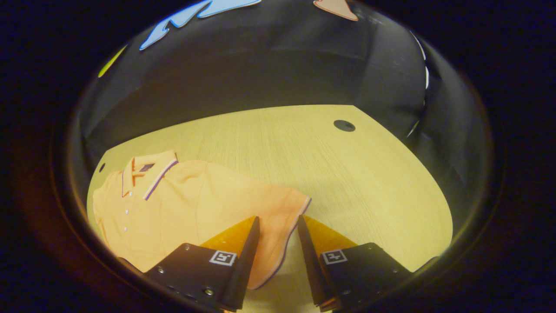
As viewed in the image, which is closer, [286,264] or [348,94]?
[286,264]

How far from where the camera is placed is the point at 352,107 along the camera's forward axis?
0.363 meters

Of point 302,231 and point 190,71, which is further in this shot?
point 190,71

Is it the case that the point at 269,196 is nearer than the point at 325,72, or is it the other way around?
the point at 269,196

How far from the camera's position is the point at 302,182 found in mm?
176

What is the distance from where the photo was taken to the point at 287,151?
8.62 inches

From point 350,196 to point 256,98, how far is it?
32.1 centimetres

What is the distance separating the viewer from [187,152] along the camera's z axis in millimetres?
219

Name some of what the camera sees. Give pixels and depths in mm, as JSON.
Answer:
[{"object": "wooden table", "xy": [348, 174], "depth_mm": 183}, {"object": "orange polo shirt", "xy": [195, 204], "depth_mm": 150}]

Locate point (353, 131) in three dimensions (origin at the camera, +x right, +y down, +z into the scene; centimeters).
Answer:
(16.0, -6.8, 26.1)

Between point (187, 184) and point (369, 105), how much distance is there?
20.91 inches

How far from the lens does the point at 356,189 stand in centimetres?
16.4

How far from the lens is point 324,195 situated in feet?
0.529

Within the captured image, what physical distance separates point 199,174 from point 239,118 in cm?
18.1

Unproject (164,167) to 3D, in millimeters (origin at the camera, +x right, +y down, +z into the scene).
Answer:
(-203, 14, 185)

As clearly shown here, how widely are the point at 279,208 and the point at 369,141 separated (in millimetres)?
229

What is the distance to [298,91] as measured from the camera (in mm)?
322

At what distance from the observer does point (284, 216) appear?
140mm
